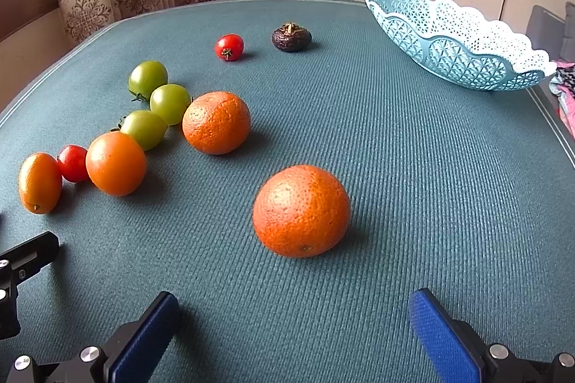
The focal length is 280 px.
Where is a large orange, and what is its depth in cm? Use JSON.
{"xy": [301, 210], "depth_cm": 10.0}
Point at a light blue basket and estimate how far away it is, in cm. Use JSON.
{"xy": [457, 43], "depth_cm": 15.3}
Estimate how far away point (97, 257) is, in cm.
12.5
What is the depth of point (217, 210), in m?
0.141
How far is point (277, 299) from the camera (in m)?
0.115
